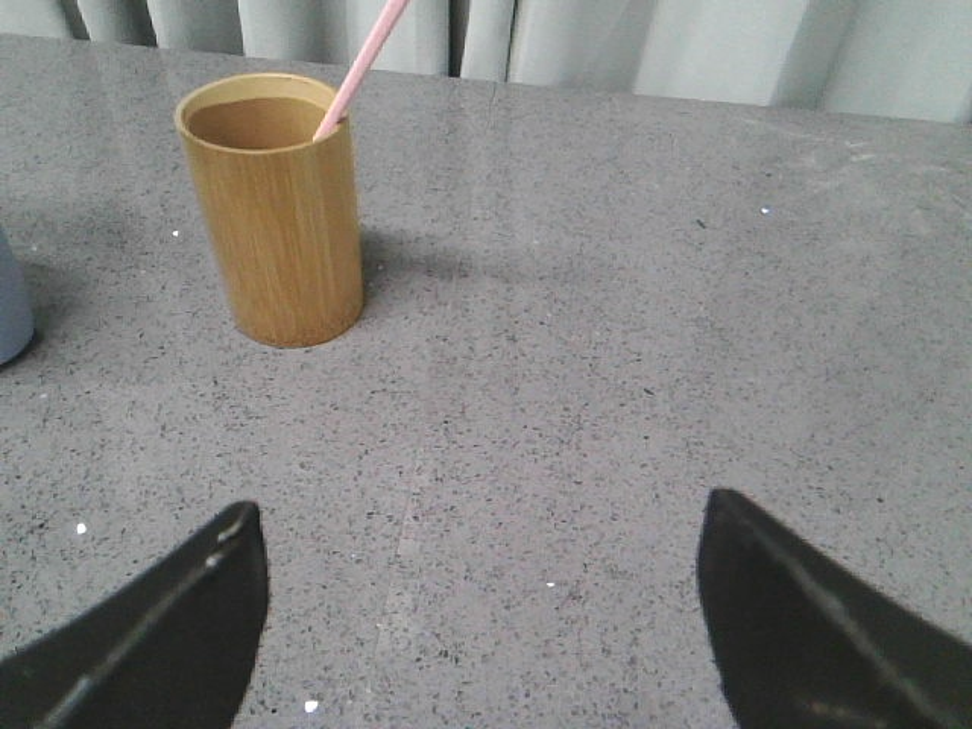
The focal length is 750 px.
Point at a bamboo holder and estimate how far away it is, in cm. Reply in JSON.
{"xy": [278, 201], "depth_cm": 35.9}
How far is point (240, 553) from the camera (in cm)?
10.1
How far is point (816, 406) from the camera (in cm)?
42.4
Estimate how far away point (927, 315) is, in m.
0.48
